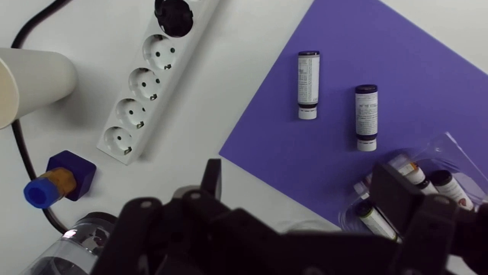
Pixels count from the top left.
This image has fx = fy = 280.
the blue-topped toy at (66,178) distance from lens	38.1 centimetres.
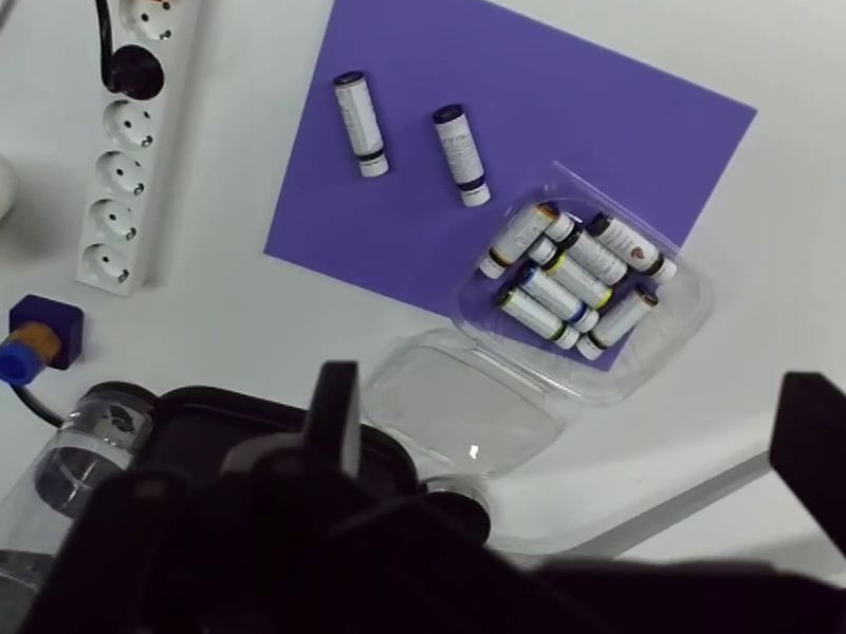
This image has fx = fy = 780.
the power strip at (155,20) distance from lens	55.2 centimetres.
